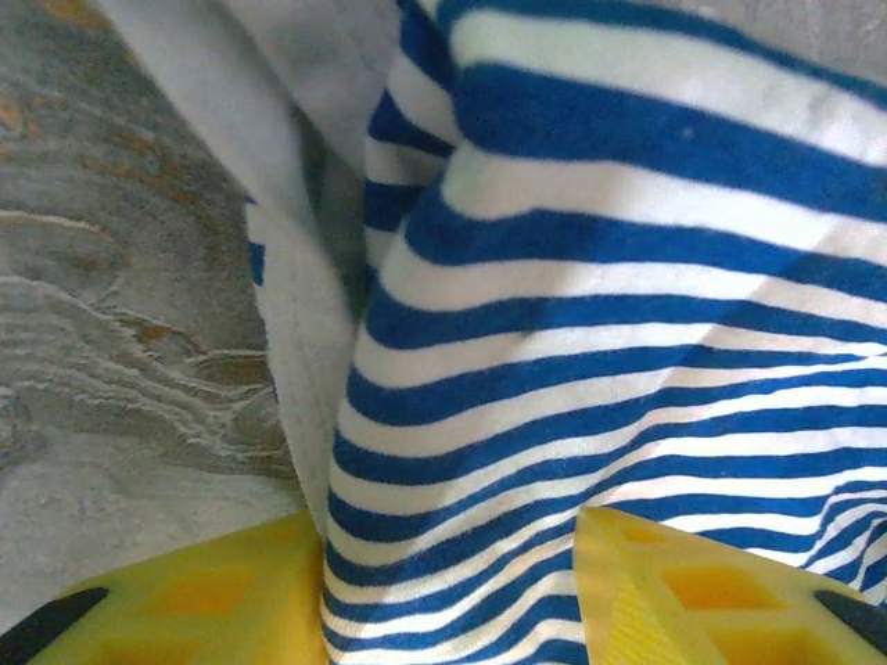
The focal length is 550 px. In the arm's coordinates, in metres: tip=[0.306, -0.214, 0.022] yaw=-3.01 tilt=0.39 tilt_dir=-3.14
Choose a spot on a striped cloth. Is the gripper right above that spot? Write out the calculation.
Striped cloth: pixel (627, 201)
Going straight down, the gripper lands at: (457, 537)
Offset right in the image ≈ 0.018 m
Offset up in the image ≈ 0.058 m
Image right, in the arm's axes = (cos(yaw), sin(yaw)) = (cos(-3.01), sin(-3.01)) = (-0.991, -0.131)
Image up, in the arm's axes = (-sin(yaw), cos(yaw)) = (0.131, -0.991)
Move = offset right × image right + offset up × image up = 0.018 × (-0.991, -0.131) + 0.058 × (0.131, -0.991) = (-0.010, -0.060) m
Goal = tip + move = (0.306, -0.214) + (-0.010, -0.060) = (0.296, -0.274) m
Distance to move = √((-0.010)² + (-0.060)²) = 0.061 m
Lined up (within 0.02 m)? 0.061 ≥ 0.02, so no
